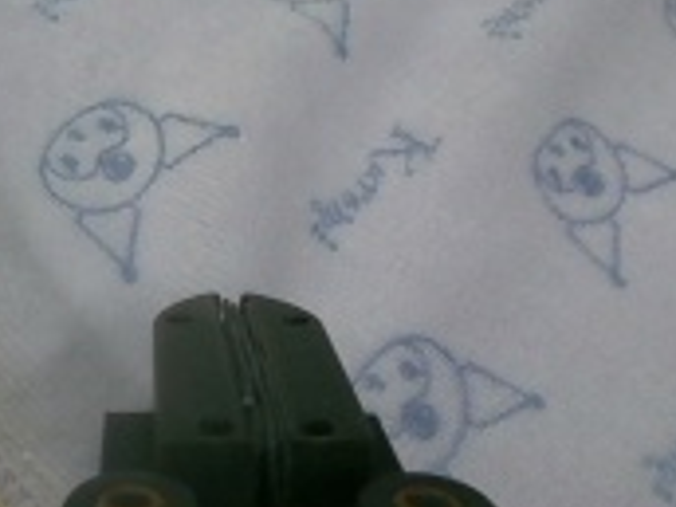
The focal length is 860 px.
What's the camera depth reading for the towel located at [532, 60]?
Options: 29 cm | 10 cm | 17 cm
17 cm
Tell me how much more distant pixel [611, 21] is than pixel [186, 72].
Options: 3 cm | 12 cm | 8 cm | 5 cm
5 cm
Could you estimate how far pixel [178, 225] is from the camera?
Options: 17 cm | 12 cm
12 cm
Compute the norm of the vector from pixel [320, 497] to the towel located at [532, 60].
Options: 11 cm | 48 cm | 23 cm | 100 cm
11 cm
